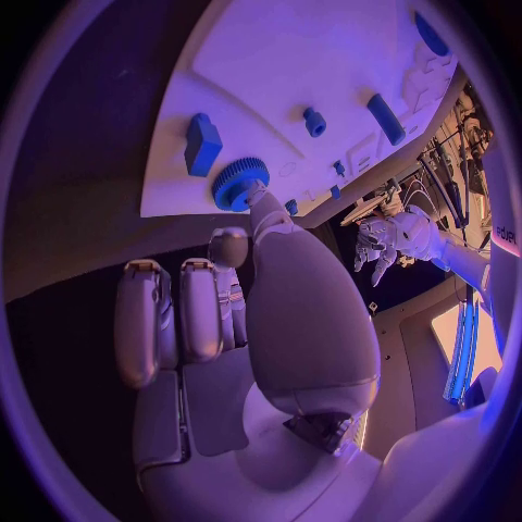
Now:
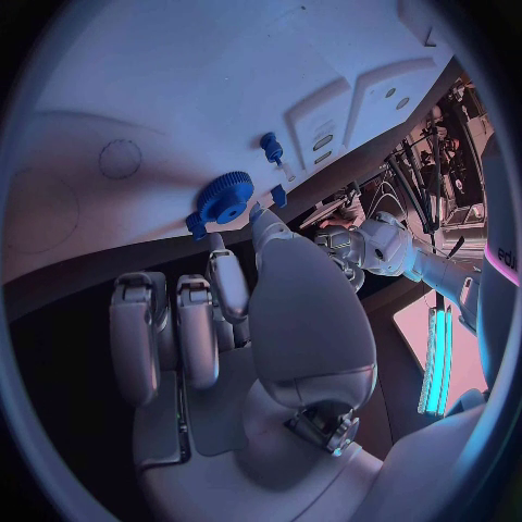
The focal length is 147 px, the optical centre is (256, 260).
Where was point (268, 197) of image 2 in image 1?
[327, 193]
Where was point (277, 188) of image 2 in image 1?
[335, 187]
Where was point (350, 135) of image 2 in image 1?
[381, 150]
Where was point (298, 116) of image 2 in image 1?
[352, 152]
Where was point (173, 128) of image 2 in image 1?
[308, 159]
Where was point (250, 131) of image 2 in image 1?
[331, 160]
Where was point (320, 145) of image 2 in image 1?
[362, 162]
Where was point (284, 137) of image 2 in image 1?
[344, 160]
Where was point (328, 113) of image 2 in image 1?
[366, 148]
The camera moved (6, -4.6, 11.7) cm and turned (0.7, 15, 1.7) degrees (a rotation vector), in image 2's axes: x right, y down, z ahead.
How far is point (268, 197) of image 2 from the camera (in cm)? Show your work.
In image 1: (327, 193)
Lens distortion: too large to triangulate
Depth ≈ 23.1 cm
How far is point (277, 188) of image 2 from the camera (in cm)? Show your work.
In image 1: (335, 187)
Lens distortion: too large to triangulate
Depth ≈ 20.5 cm
